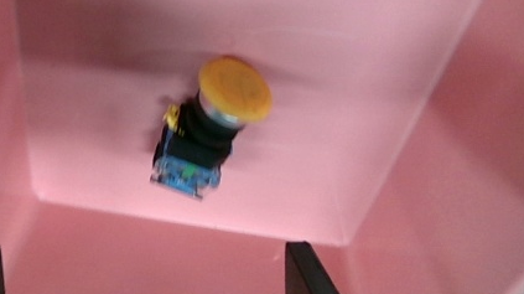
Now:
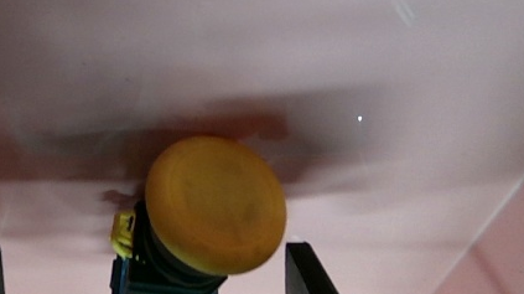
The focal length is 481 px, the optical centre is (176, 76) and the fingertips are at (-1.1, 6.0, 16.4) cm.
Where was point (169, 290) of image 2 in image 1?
[196, 149]
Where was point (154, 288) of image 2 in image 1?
[187, 146]
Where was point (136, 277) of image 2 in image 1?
[178, 139]
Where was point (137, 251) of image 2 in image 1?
[180, 125]
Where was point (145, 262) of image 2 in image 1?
[184, 132]
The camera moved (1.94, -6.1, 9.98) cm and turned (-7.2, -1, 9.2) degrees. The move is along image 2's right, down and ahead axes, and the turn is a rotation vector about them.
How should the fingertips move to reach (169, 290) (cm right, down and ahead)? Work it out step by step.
In image 1: (196, 149)
Lens distortion: small
Corrected for the turn = (196, 149) rotated by (7.2, 1, -9.2) degrees = (211, 84)
Disparity in y = 84 - 290 = -206 px
Pixels from centre = 84 - 76 = 8 px
Depth = (focal length * move down - pixels from centre * move ahead) / disparity = (481 * (-6.1) - 8 * 9.98) / (-206) = (-2934.1 - 79.84) / (-206) = -3013.94 / (-206) = 14.6 cm
Right of the camera = (x - centre x) * depth / focal length = (169 - 176) * 14.6 / 481 = -0.2 cm
Down from the camera = (y - centre y) * depth / focal length = (290 - 76) * 14.6 / 481 = 6.5 cm
Offset = (right, down, depth) - fingertips = (-0.2, 6.5, 14.6) - (-1.1, 6.0, 16.4) = (0.9, 0.5, -1.8) cm
Between the fingers? yes
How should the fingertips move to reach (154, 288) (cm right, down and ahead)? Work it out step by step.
In image 1: (187, 146)
Lens distortion: small
Corrected for the turn = (187, 146) rotated by (7.2, 1, -9.2) degrees = (201, 82)
Disparity in y = 82 - 288 = -206 px
Pixels from centre = 82 - 76 = 6 px
Depth = (focal length * move down - pixels from centre * move ahead) / disparity = (481 * (-6.1) - 6 * 9.98) / (-206) = (-2934.1 - 59.88) / (-206) = -2993.98 / (-206) = 14.5 cm
Right of the camera = (x - centre x) * depth / focal length = (154 - 176) * 14.5 / 481 = -0.7 cm
Down from the camera = (y - centre y) * depth / focal length = (288 - 76) * 14.5 / 481 = 6.4 cm
Offset = (right, down, depth) - fingertips = (-0.7, 6.4, 14.5) - (-1.1, 6.0, 16.4) = (0.4, 0.4, -1.9) cm
Between the fingers? yes
